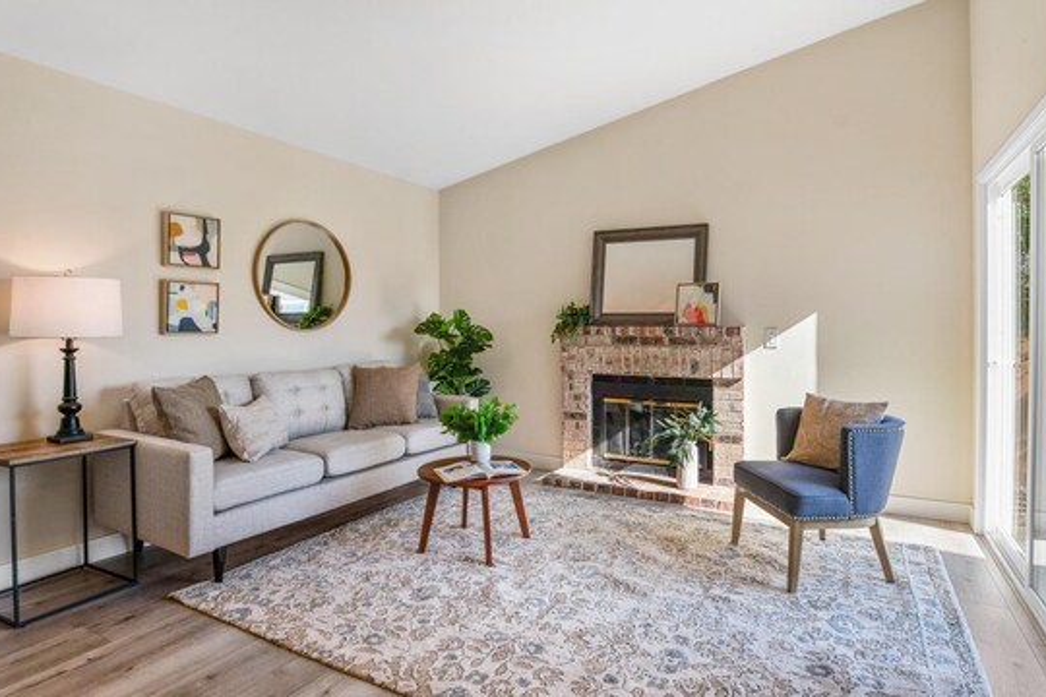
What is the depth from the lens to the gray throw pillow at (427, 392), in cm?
457.8
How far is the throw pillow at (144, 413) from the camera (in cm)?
314.1
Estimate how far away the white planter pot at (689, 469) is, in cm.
424.6
